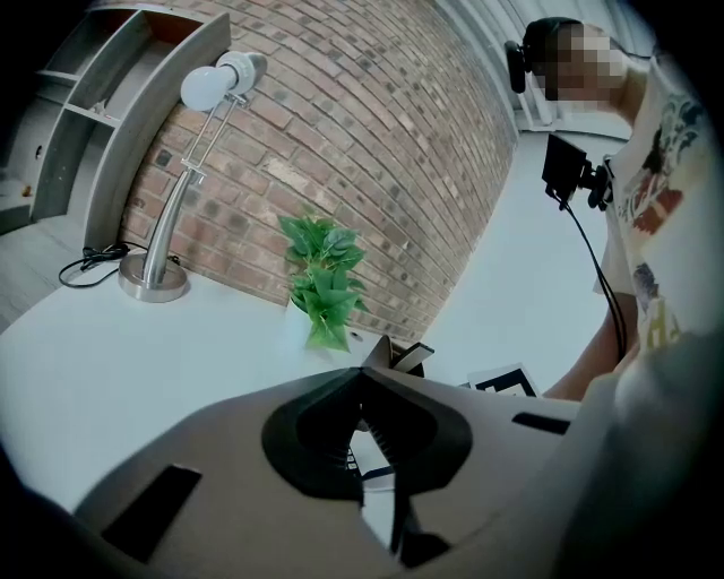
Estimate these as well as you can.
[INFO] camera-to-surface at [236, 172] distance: 0.322 metres
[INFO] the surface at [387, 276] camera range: 0.679 metres
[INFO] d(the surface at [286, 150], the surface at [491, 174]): 1.121 metres
